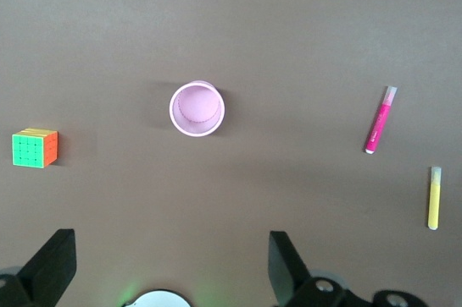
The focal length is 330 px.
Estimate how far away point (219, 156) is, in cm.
65.6
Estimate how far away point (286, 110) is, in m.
0.631
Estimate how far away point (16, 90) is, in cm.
64.4
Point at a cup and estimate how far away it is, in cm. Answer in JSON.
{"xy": [197, 105], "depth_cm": 63.0}
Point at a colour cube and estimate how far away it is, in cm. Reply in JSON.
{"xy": [33, 145], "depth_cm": 60.4}
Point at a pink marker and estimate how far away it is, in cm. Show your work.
Position in the image: (391, 90)
Endpoints: (369, 153), (392, 86)
Size in the image = √((392 - 369)² + (153 - 86)²) = 71 px
True size ≈ 13.4 cm
Distance from the camera = focal length × true size / size in the image = 330 × 13.4 / 71 = 62.3 cm
